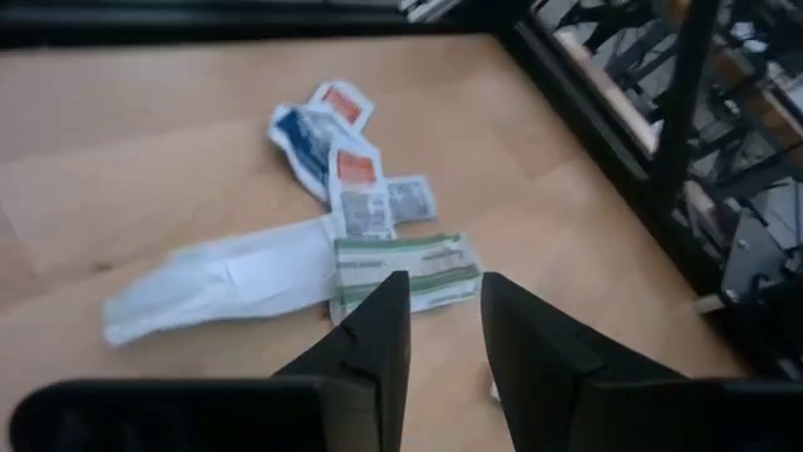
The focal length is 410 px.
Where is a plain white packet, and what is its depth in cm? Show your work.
Position in the image: (255, 275)
Edges: (104, 311), (334, 258)
Span in pixels = sqrt((334 - 104)^2 + (311 - 258)^2) = 236 px
True span ≈ 8.0 cm
Depth = focal length * true span / span in pixels = 410 * 8.0 / 236 = 13.9 cm
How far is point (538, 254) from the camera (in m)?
0.254
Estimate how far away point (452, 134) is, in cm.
26.8
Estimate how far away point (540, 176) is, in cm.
30.1
